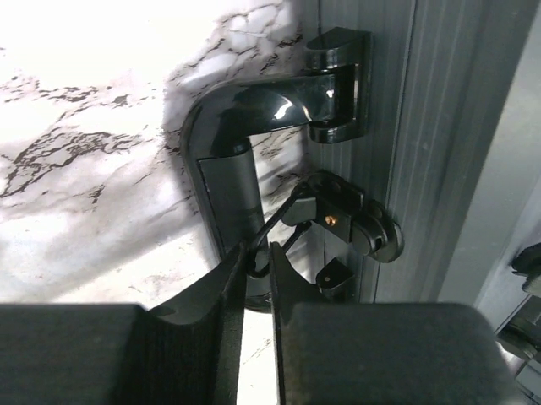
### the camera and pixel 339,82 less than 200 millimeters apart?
Yes.

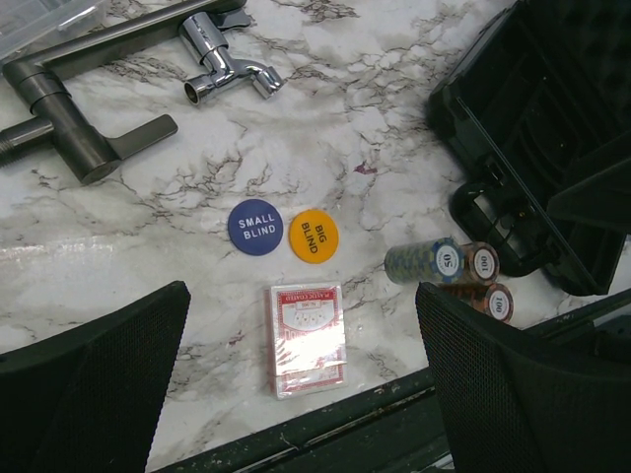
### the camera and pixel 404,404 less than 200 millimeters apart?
No.

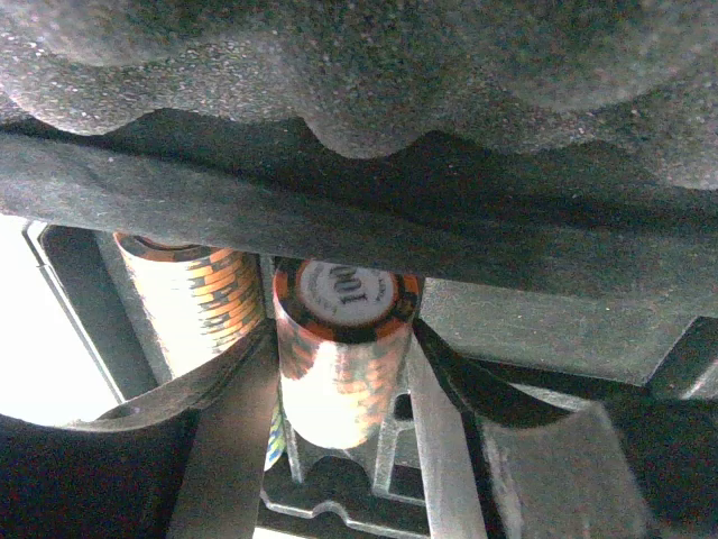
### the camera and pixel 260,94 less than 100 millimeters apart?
Yes.

